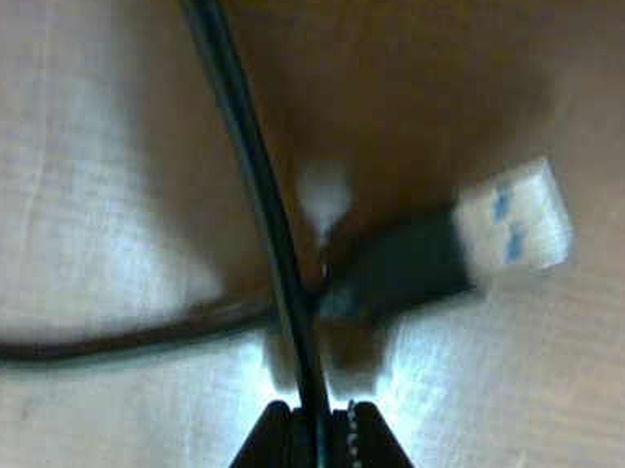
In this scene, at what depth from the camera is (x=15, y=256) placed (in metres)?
0.09

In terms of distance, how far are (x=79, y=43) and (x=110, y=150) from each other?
0.050 ft

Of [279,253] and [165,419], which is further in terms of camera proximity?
[165,419]

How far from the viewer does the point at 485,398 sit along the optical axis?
101 mm

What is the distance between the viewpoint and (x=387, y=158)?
0.08 m

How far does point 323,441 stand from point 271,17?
6.8cm

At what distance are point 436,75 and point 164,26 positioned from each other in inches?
1.46

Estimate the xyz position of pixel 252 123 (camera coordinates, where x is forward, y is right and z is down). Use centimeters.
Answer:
(7.5, -0.8, -1.6)

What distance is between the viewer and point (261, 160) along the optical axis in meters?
0.08

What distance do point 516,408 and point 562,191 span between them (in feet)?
0.15

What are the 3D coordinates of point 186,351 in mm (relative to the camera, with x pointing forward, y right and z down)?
(98, -23, 22)

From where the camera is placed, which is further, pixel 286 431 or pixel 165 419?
pixel 165 419

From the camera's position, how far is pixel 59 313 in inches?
3.75

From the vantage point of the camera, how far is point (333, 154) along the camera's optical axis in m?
0.08

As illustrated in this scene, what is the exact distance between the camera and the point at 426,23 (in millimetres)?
69

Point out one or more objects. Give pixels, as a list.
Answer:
- black cable [247, 137]

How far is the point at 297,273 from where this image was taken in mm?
85

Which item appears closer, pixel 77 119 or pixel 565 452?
pixel 77 119
